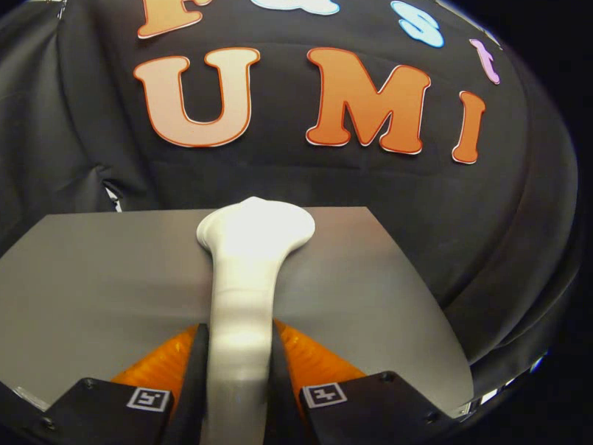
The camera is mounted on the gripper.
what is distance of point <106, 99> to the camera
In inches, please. 18.7 in
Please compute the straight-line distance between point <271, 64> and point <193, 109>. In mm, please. 260 mm
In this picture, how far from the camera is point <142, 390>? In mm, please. 50 mm
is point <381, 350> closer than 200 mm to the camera yes
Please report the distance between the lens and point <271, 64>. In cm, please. 50.2 cm
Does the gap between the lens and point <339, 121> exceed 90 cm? no
